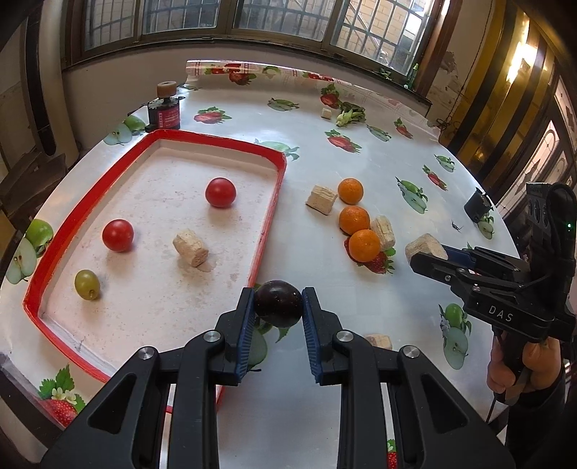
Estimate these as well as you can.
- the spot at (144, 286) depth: 16.8 centimetres
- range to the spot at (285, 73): 45.4 centimetres
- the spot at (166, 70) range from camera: 99.2 centimetres
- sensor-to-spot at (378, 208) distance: 30.0 centimetres
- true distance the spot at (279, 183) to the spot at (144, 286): 17.5 centimetres
